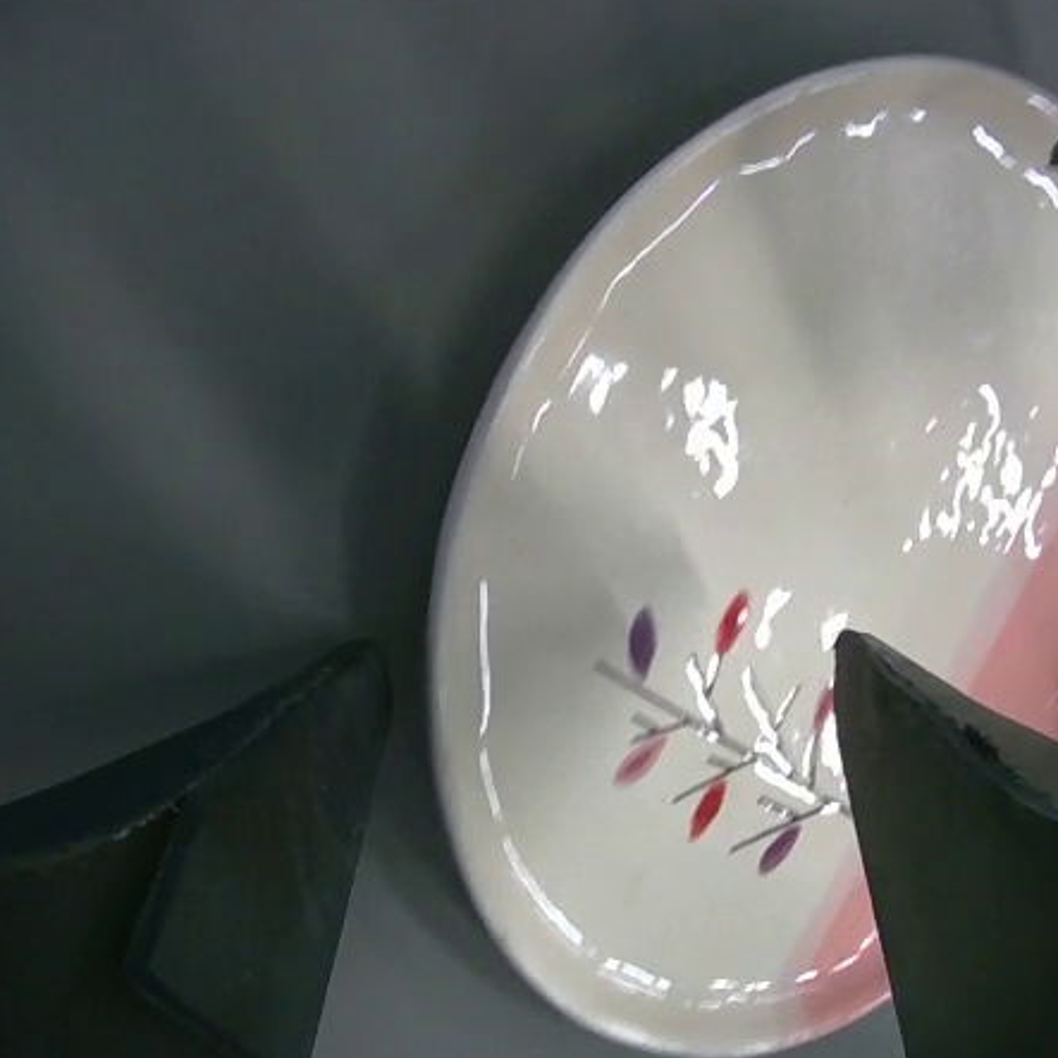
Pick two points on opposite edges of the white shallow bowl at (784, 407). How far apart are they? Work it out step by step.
Real span: about 20.2 cm
Opposite edges: (638, 1043), (965, 65)
Span in the image = sqrt((965 - 638)^2 + (1043 - 65)^2) = 1031 px
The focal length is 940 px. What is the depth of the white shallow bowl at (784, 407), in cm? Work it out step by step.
Depth = focal length * real span / span in the image = 940 * 20.2 / 1031 = 18.4 cm
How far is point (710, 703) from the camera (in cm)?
18.4
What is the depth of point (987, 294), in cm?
19.7
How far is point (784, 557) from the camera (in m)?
0.185
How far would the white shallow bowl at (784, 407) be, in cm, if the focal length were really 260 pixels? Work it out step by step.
Depth = focal length * real span / span in the image = 260 * 20.2 / 1031 = 5.1 cm
